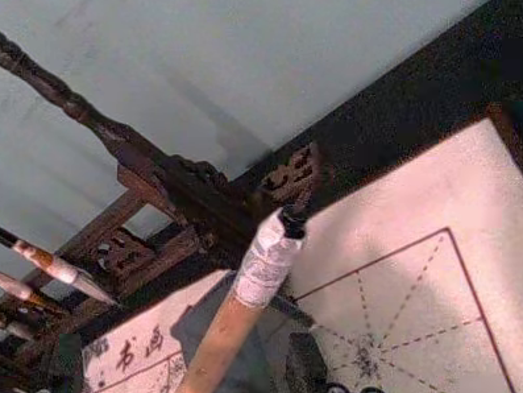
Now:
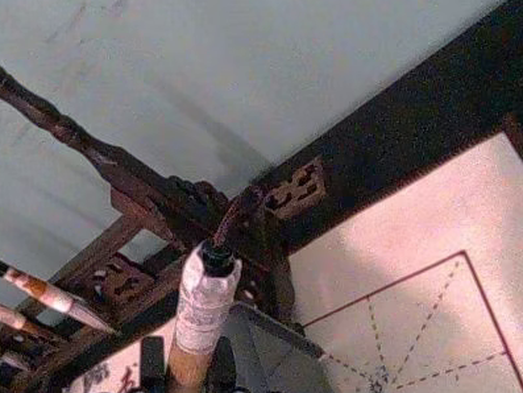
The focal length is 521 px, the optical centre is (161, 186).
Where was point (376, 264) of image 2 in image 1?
[366, 240]
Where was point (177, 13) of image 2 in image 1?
[182, 0]
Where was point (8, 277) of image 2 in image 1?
[17, 248]
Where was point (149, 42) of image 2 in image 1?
[155, 27]
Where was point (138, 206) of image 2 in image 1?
[144, 182]
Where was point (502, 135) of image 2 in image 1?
[488, 120]
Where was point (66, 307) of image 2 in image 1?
[71, 279]
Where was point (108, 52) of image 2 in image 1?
[115, 35]
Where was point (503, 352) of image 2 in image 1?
[479, 318]
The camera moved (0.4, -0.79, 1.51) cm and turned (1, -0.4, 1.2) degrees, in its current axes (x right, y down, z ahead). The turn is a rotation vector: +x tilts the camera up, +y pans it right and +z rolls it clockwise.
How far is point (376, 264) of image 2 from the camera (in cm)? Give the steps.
In image 1: (366, 240)
Lens distortion: small
Corrected for the turn = (366, 240) rotated by (-1, 0.4, -1.2) degrees = (372, 245)
Disparity in y = 245 − 264 = -19 px
Pixels from centre = 245 − 186 = 59 px
Depth = (focal length × move down − pixels from centre × move ahead) ÷ disparity = (521 × (-0.79) − 59 × 1.51) ÷ (-19) = (-411.59 − 89.09) ÷ (-19) = -500.68 ÷ (-19) = 26.4 cm
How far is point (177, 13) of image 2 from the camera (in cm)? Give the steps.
In image 1: (182, 0)
Lens distortion: small
Corrected for the turn = (182, 0) rotated by (-1, 0.4, -1.2) degrees = (182, 10)
Disparity in x = 182 − 177 = 5 px, too small to triangulate
Estimated depth ≈ 32.4 cm
